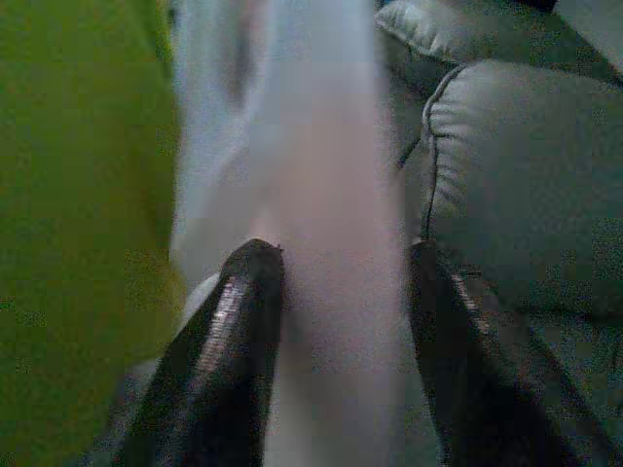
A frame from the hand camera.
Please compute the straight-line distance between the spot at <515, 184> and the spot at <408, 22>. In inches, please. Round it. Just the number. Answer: 11
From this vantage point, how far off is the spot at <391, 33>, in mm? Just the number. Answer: 502
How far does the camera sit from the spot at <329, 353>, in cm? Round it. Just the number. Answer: 9
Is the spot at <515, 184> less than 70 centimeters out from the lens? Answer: Yes.
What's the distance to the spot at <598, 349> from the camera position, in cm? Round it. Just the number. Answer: 39
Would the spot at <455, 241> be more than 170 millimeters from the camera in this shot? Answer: Yes.
